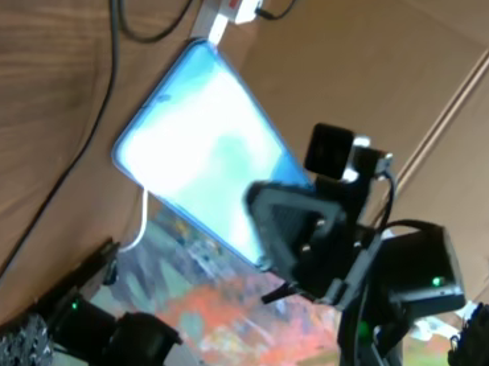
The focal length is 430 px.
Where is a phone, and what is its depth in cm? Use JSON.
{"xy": [200, 146], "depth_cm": 22.4}
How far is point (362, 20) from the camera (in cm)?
85.3
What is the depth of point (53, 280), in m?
0.538
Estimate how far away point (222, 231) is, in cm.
25.5
